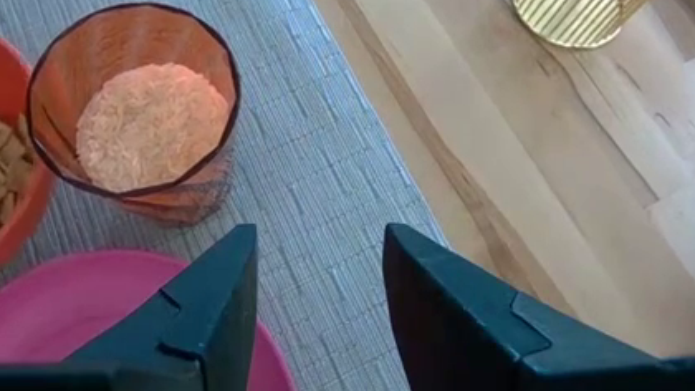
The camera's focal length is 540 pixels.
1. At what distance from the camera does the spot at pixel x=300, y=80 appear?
Its depth is about 35.0 centimeters.
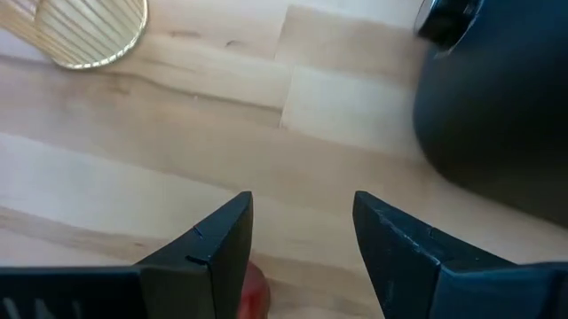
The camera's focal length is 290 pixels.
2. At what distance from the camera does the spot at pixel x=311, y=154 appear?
Its depth is about 18.8 centimeters.
